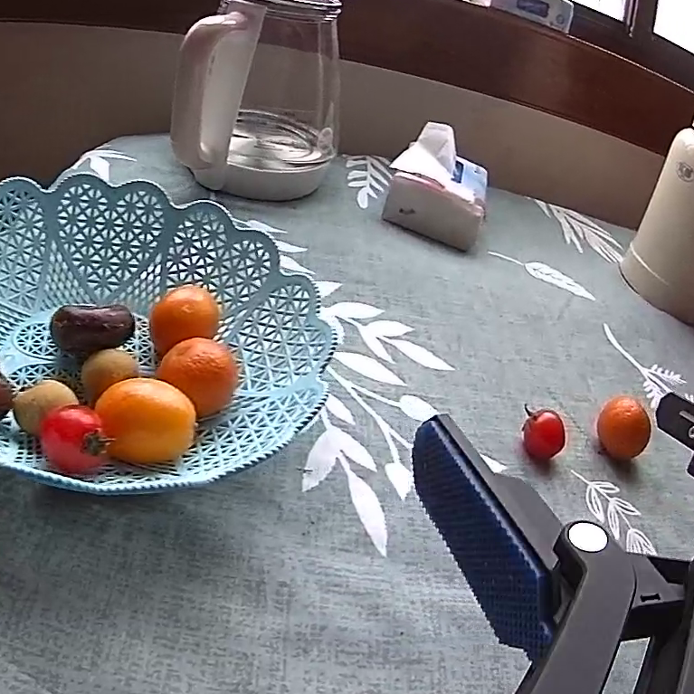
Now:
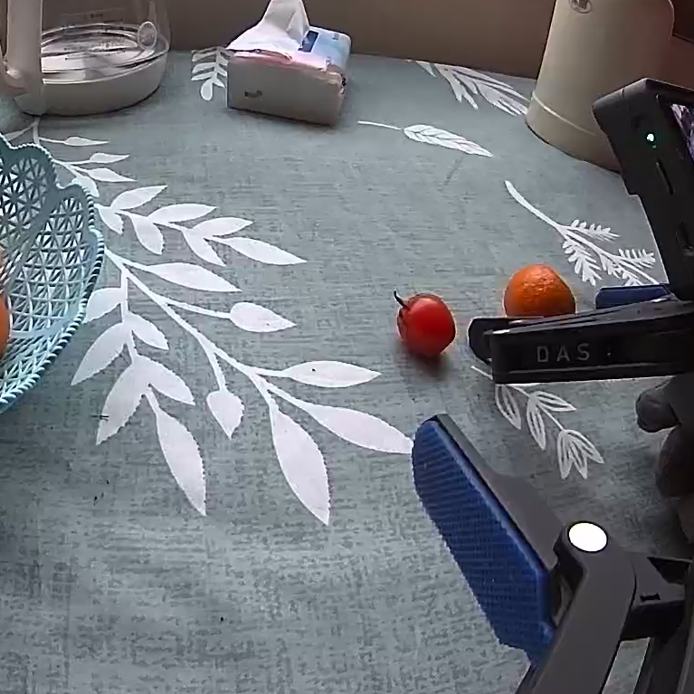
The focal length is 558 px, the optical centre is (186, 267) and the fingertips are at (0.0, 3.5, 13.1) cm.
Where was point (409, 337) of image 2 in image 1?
[531, 442]
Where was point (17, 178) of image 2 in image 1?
[238, 255]
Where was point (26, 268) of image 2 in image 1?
[241, 335]
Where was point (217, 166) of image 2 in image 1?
[382, 273]
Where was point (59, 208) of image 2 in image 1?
[281, 291]
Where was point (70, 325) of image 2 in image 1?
[316, 394]
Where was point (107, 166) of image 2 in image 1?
[289, 255]
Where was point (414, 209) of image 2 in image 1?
[533, 338]
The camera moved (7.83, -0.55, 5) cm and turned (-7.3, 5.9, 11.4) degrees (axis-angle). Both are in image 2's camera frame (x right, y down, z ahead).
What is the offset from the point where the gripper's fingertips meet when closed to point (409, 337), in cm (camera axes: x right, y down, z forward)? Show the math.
Match in image 1: (531, 442)
Lens distortion: too large to triangulate
Estimated depth ~ 23.5 cm
Right of the camera ~ 10.0 cm
Down from the camera ~ 3.2 cm
From the fingertips = (right, down, depth) - fingertips = (10.0, 3.2, 23.5) - (0.0, 3.5, 13.1) = (10.0, -0.3, 10.4) cm
Would the fingertips close on that exact spot? no
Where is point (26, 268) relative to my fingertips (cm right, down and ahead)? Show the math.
Match in image 1: (241, 335)
Lens distortion: small
Corrected for the turn = (241, 335) rotated by (7.3, -5.9, -11.4) degrees = (189, 257)
Parallax in x = 189 - 26 = 163 px
Pixels from centre = 189 - 186 = 3 px
Depth = (focal length * move right - pixels from centre * move ahead) / parallax = (558 * 7.83 - 3 * 5) / 163 = (4369.14 - 15) / 163 = 4354.14 / 163 = 26.7 cm
Right of the camera ~ -7.9 cm
Down from the camera ~ 0.1 cm
From the fingertips = (right, down, depth) - fingertips = (-7.9, 0.1, 26.7) - (0.0, 3.5, 13.1) = (-7.9, -3.4, 13.6) cm
Would the fingertips close on that exact spot? no
